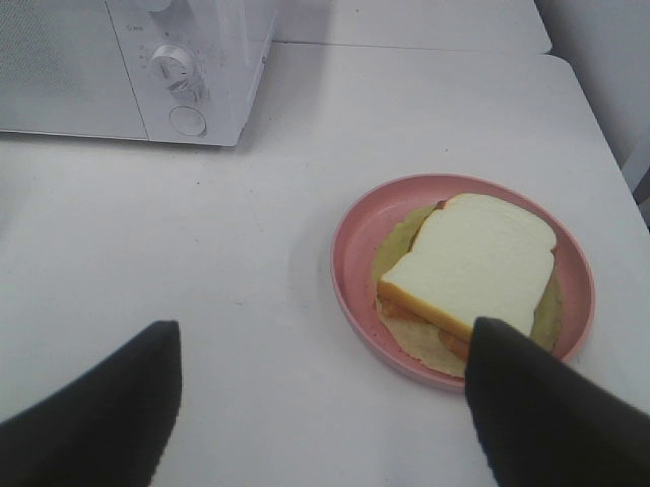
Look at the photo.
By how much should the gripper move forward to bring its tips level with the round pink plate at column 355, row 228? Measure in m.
Something like 0.318 meters.

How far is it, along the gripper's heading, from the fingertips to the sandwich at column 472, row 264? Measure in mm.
245 millimeters forward.

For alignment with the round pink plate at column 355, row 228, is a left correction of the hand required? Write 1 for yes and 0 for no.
0

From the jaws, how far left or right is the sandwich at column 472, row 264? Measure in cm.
It's 11.7 centimeters to the right.

